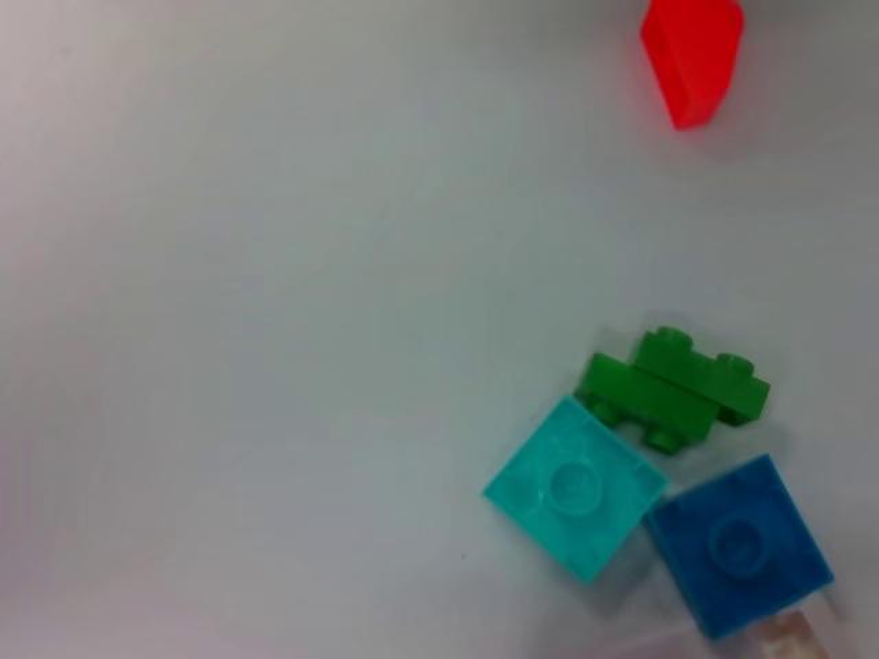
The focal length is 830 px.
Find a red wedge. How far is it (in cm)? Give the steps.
Position in the image: (691, 55)
Edges: (651, 65), (735, 65)
Apparent span = 735 − 651 = 84 px
Real span ≈ 2.2 cm
Depth = focal length × real span ÷ apparent span = 830 × 2.2 ÷ 84 = 21.7 cm
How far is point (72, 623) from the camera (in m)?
0.196
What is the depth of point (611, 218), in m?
0.219
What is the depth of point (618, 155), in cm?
22.3
